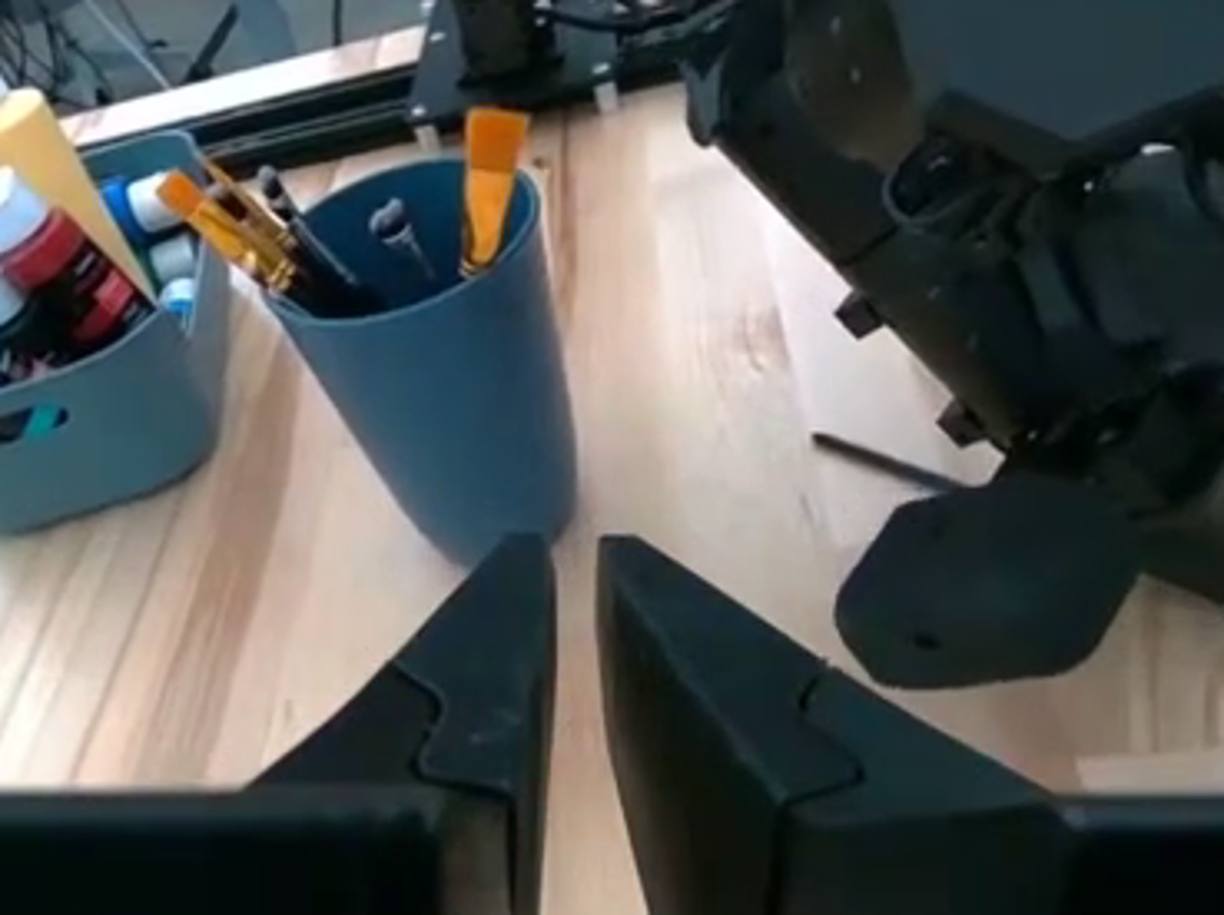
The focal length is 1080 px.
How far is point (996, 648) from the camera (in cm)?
22.8
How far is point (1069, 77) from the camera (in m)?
0.179
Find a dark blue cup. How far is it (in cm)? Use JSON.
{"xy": [439, 372], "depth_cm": 30.4}
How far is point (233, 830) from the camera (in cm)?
3.5
